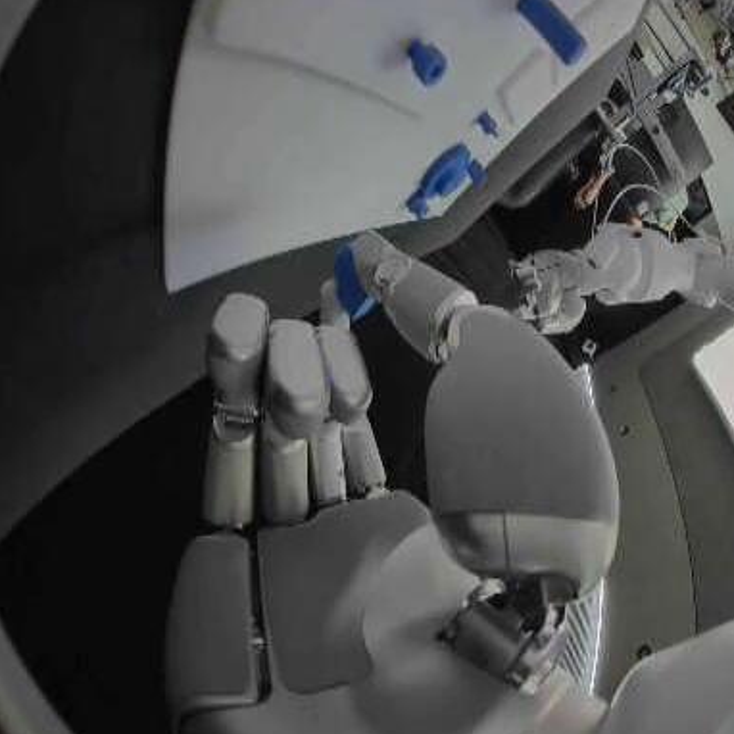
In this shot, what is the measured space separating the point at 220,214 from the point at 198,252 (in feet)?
0.07

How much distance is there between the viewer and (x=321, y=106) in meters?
0.09

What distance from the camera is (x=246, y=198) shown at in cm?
11.0

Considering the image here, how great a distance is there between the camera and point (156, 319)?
133 mm

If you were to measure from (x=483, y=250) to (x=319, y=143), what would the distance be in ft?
7.04

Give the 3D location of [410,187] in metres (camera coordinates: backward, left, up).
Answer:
(-0.221, -0.040, 0.139)

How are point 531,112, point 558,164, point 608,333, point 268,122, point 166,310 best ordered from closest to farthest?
1. point 268,122
2. point 166,310
3. point 531,112
4. point 558,164
5. point 608,333

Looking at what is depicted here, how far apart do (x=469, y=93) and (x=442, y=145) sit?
5.4cm

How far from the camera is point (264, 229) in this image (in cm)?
14.0

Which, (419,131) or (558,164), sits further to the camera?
(558,164)

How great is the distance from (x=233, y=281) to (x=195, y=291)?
31mm

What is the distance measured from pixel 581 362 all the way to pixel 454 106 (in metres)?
3.51

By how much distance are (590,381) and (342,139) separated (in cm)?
345.9

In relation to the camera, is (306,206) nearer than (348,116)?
No

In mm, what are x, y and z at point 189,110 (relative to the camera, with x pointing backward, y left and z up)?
(-55, 59, 64)

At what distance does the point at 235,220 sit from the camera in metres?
0.12

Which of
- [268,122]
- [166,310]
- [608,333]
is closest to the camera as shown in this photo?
[268,122]

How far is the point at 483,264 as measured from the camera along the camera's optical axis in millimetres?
1845

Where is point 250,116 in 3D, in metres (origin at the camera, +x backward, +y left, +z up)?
(-0.073, 0.045, 0.074)

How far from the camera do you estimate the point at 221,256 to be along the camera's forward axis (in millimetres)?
132

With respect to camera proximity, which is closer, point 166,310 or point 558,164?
point 166,310

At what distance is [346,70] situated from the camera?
6.8 cm

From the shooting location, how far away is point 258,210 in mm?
123
